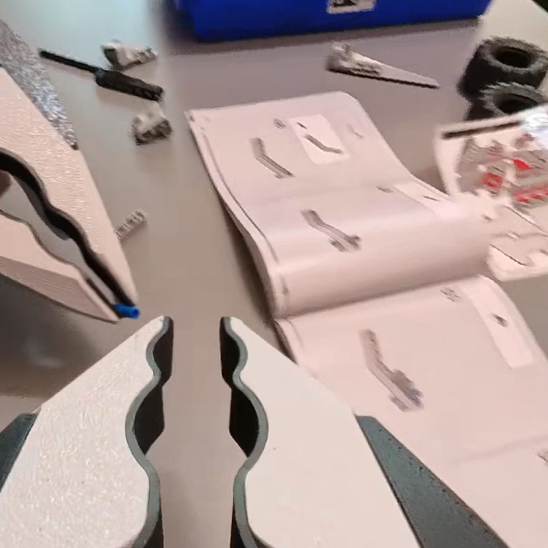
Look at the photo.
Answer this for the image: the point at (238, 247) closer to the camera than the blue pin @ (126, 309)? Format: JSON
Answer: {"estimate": false}
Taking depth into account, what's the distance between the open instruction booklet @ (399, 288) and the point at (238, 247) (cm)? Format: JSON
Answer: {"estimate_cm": 9.3}
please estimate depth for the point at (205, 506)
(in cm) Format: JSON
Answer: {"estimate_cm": 19.1}
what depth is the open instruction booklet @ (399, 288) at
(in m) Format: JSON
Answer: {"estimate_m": 0.280}
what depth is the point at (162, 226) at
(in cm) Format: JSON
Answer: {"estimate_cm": 29.9}
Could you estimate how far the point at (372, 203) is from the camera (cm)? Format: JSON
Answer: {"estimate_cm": 31.0}
